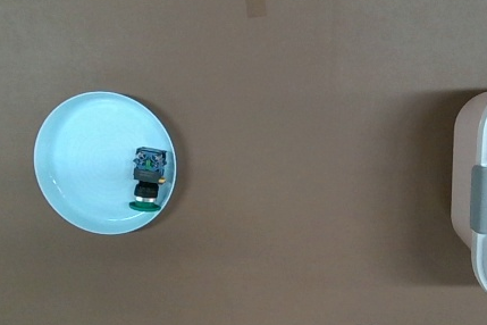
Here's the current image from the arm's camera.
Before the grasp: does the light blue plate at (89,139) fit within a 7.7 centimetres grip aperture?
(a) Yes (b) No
b

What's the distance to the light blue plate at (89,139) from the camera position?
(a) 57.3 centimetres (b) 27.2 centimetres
a

